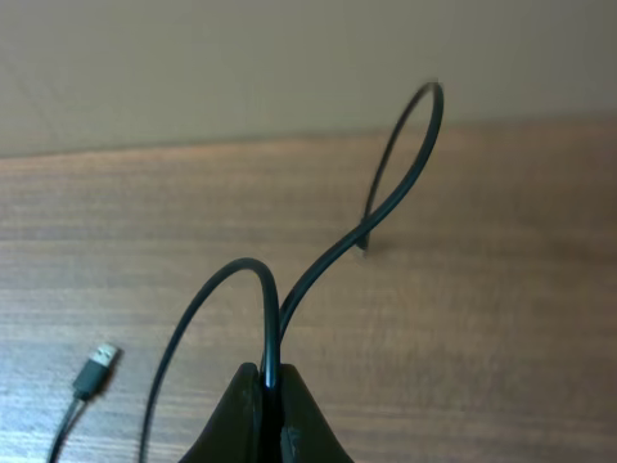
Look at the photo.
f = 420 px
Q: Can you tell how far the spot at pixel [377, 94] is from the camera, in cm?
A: approx. 32.0 centimetres
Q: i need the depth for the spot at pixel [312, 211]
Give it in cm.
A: approx. 30.9 centimetres
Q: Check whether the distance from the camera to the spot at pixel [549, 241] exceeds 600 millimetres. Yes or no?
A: no
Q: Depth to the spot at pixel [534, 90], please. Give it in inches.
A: approx. 12.7 inches
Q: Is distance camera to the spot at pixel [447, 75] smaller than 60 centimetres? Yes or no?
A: yes
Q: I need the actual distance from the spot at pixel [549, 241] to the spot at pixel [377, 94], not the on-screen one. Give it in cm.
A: approx. 15.6 centimetres
